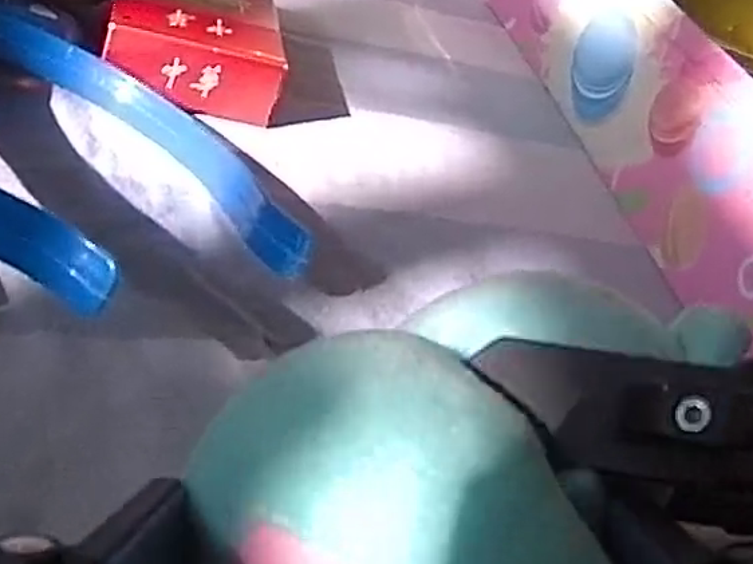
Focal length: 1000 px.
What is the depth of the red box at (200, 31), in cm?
31.2
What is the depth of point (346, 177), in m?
0.304
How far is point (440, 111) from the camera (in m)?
0.365
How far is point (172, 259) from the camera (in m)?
0.245
